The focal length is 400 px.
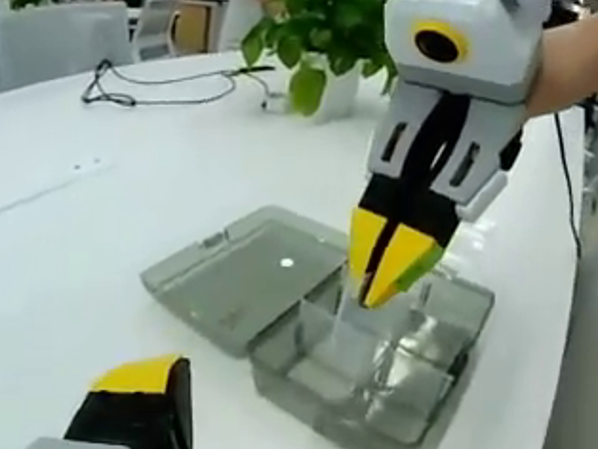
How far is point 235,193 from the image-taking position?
48.4cm

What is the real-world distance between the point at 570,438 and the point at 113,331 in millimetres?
349

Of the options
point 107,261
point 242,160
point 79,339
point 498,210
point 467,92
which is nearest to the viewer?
point 467,92

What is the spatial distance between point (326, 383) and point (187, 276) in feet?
0.440

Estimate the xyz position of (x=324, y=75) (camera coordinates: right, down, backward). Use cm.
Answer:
(3.8, -26.1, -67.2)

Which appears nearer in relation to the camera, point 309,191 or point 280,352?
point 280,352

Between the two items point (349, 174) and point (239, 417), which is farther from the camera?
point (349, 174)

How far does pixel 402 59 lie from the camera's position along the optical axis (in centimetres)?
19.4

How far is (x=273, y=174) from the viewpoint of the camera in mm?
538

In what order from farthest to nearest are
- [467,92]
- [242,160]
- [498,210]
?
[242,160]
[498,210]
[467,92]

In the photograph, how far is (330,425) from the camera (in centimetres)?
22.0

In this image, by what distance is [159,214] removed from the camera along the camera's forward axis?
43.0 centimetres

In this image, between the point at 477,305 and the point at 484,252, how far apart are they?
14.6 cm

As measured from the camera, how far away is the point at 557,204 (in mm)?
532

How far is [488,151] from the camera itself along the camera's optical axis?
179mm

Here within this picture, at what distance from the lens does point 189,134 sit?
630 mm

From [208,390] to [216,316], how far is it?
5.3cm

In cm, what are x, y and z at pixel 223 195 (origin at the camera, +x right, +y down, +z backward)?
(-9.1, -3.4, -47.8)

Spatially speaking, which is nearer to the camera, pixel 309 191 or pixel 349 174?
pixel 309 191

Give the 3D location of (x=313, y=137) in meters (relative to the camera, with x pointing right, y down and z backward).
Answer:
(0.022, -0.144, -0.663)

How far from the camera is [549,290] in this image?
358 mm

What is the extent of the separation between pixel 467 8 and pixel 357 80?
64.7 cm

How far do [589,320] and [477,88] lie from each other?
11.07 inches
